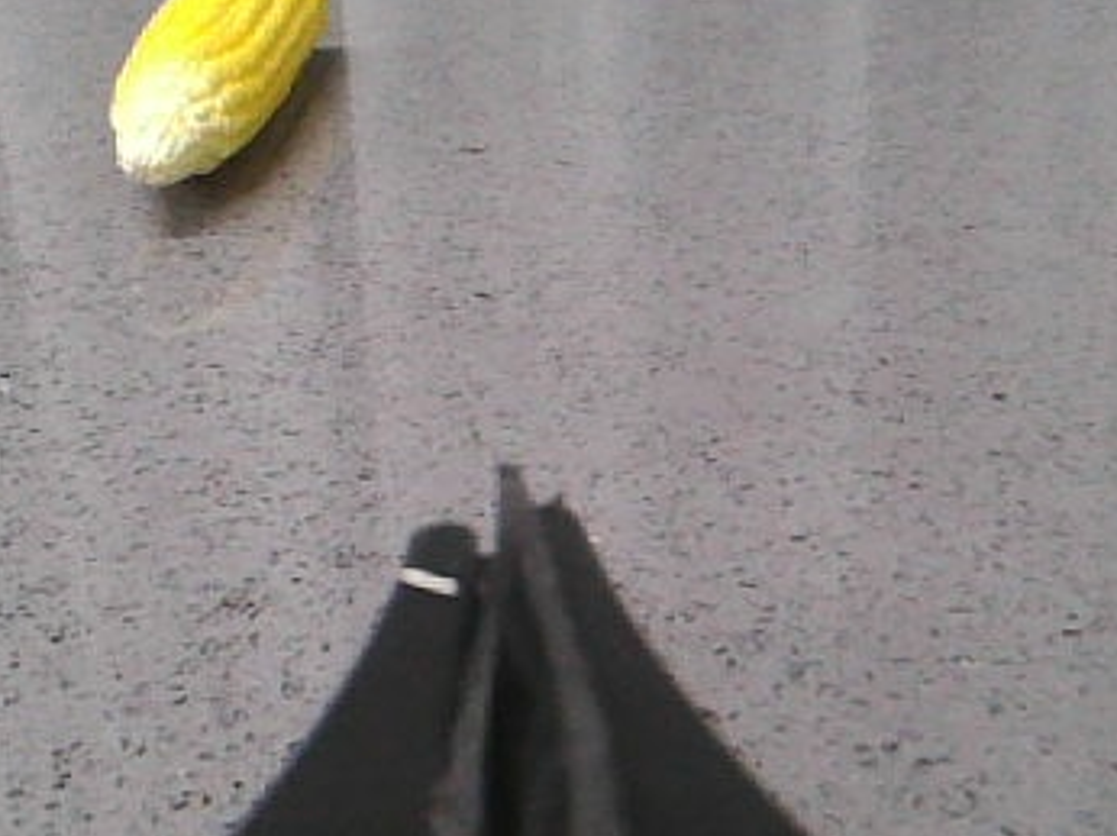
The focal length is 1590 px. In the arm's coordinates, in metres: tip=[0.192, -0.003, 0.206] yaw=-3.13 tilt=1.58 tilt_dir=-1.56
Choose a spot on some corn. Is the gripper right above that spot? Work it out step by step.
Corn: pixel (214, 62)
Spot straight below the gripper: below the picture
Error right in the picture ≈ -0.086 m
Error up in the picture ≈ 0.360 m
Picture right, in the arm's axes = (cos(yaw), sin(yaw)) = (cos(-3.13), sin(-3.13)) = (-1.000, -0.012)
Picture up, in the arm's axes = (-sin(yaw), cos(yaw)) = (0.012, -1.000)
Move = error right * picture right + error up * picture up = -0.086 * (-1.000, -0.012) + 0.360 * (0.012, -1.000) = (0.090, -0.359) m
Goal = tip + move = (0.192, -0.003) + (0.090, -0.359) = (0.282, -0.362) m
Length of the move = sqrt(0.090^2 + (-0.359)^2) = 0.370 m
Lined up (within 0.02 m)? 0.370 >= 0.02, so no
